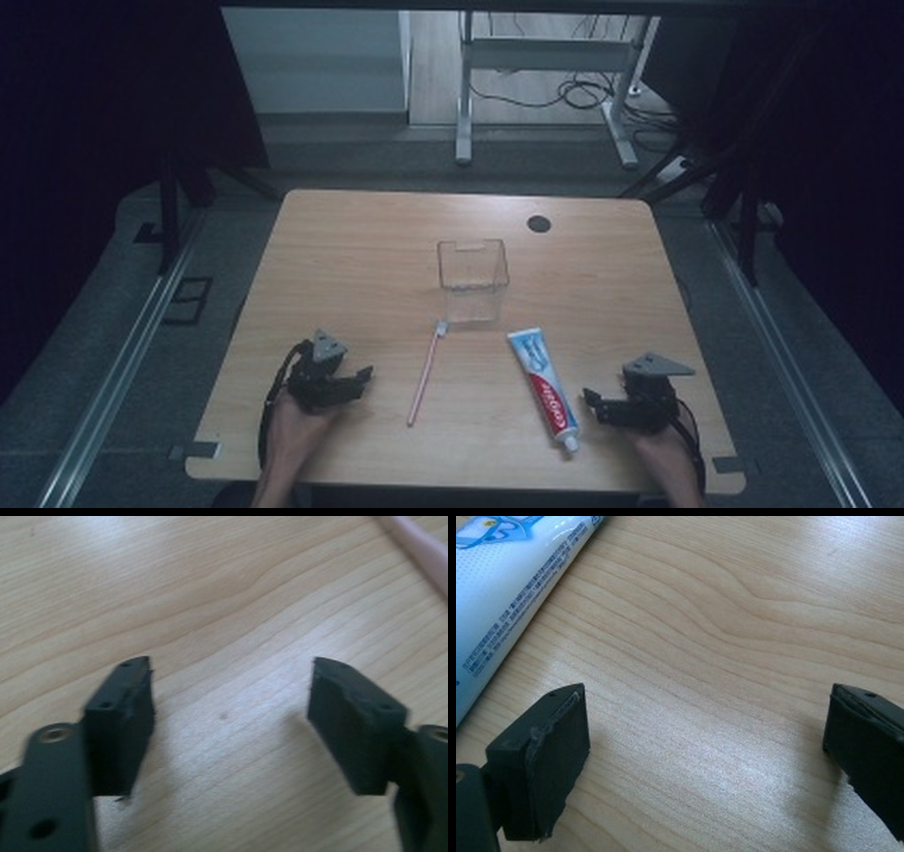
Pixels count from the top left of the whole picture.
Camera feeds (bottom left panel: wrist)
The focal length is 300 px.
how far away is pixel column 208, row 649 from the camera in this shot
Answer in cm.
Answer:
12.6 cm
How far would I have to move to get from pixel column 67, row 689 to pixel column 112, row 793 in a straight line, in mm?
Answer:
60 mm
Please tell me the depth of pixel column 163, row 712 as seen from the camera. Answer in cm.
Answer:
11.4 cm
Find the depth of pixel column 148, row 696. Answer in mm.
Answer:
92 mm
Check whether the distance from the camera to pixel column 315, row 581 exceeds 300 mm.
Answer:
Nope
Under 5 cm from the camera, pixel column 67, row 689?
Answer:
Nope
